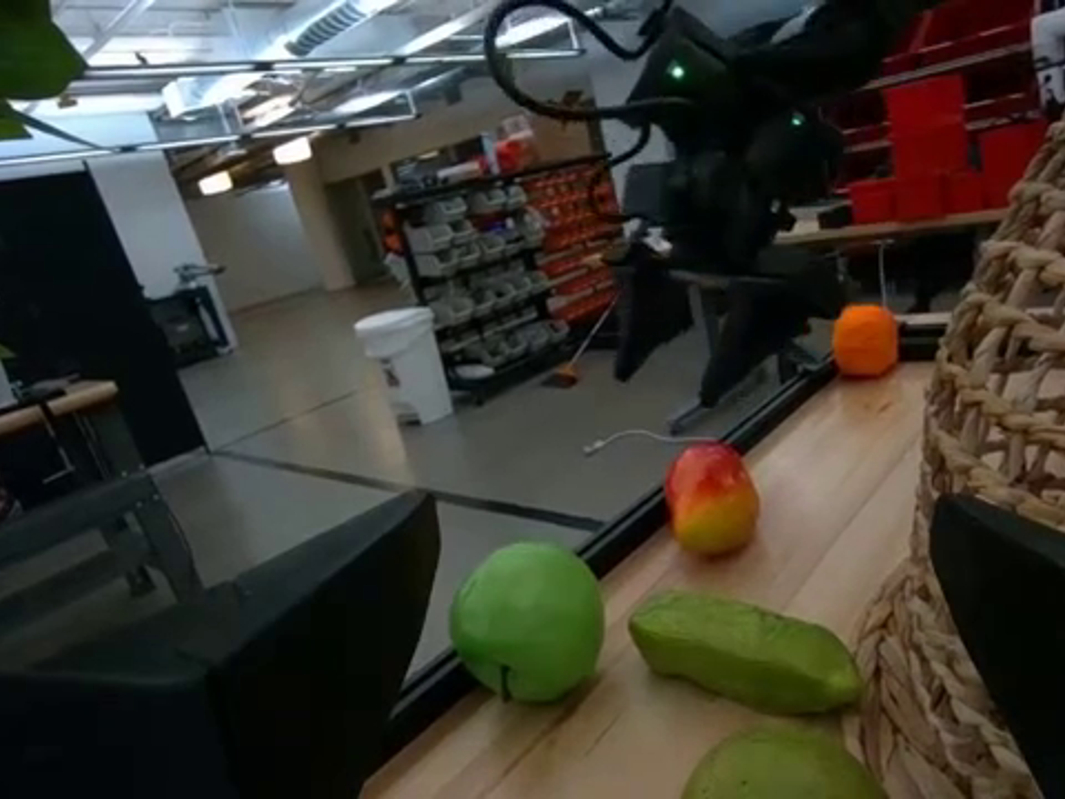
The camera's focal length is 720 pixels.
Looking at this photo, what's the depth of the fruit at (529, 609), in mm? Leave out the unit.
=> 365
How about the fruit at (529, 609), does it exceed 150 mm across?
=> No
